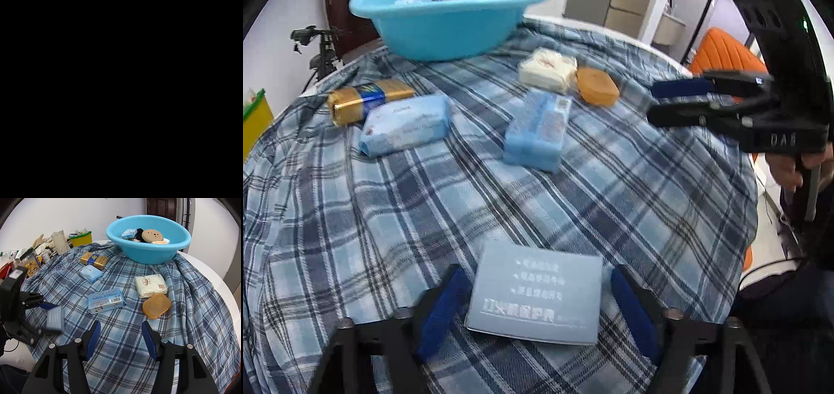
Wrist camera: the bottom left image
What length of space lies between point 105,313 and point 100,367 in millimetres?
113

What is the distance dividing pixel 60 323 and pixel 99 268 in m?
0.209

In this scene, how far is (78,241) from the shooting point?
1.514 ft

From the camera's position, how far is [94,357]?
0.139 metres

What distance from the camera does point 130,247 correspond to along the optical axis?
0.204 metres

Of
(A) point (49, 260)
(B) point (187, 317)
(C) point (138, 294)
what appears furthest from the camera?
(A) point (49, 260)

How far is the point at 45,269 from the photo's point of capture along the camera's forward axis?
0.347m

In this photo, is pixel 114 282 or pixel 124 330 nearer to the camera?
pixel 124 330

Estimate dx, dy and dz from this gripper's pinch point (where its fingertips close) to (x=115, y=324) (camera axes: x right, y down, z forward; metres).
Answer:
(-0.011, 0.014, 0.051)

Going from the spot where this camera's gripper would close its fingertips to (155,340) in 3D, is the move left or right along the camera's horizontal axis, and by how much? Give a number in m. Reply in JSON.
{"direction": "right", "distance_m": 0.031}

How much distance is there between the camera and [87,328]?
0.177 m

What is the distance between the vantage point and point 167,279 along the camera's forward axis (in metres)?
0.217

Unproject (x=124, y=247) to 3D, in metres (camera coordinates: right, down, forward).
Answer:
(0.015, -0.165, 0.263)

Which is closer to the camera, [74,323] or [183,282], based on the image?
[74,323]

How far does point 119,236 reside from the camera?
31.2 cm

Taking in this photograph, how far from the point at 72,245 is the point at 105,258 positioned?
0.471 meters

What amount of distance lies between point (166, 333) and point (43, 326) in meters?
0.293

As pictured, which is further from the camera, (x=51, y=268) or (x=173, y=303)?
(x=51, y=268)

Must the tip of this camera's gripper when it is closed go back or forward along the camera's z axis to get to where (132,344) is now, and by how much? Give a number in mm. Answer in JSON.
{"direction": "forward", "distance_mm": 23}

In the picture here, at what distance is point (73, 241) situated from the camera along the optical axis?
46.5 cm

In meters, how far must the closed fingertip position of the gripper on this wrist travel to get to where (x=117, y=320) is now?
0.056

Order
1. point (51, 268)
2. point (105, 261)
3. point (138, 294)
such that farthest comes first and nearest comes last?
1. point (51, 268)
2. point (105, 261)
3. point (138, 294)

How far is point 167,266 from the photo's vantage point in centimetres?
24.4

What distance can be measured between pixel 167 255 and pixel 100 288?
0.225m

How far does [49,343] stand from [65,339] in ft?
0.169

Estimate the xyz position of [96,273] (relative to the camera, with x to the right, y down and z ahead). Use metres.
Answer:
(-0.066, -0.073, 0.249)

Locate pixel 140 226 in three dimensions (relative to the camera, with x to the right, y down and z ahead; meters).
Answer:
(0.098, -0.340, 0.328)
